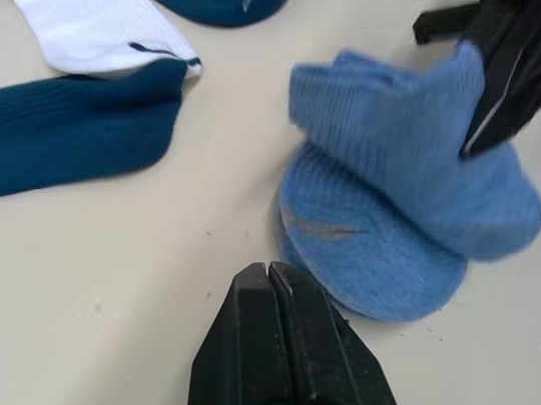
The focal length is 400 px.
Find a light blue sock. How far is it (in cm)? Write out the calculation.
Position in the image: (374, 261)
Edge pixels: (280, 187), (437, 309)
Apparent size = √((437 − 280)² + (309 − 187)²) = 199 px
Actual size ≈ 7.3 cm
Depth = focal length × actual size / apparent size = 400 × 7.3 / 199 = 14.7 cm
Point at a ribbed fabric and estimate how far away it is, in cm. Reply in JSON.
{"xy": [93, 36], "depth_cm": 24.1}
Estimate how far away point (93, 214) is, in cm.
18.0
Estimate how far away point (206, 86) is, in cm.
22.6
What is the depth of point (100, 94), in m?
0.200
